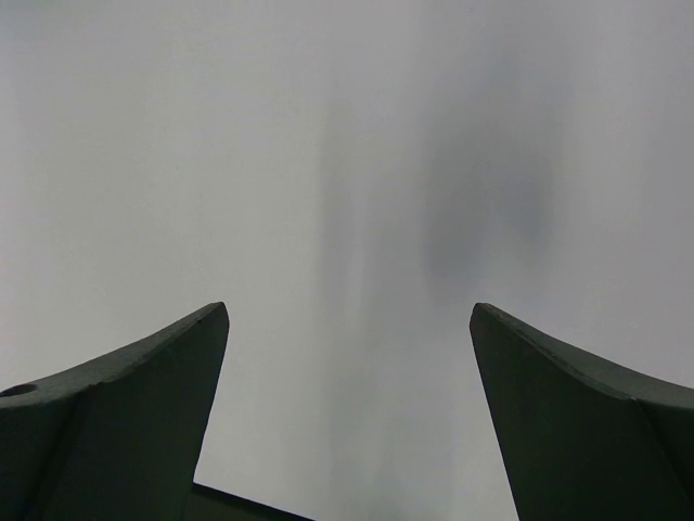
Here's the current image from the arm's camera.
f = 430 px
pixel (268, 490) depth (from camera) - 36.2 centimetres.
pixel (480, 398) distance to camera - 29.2 centimetres.
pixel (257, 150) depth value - 35.2 centimetres.
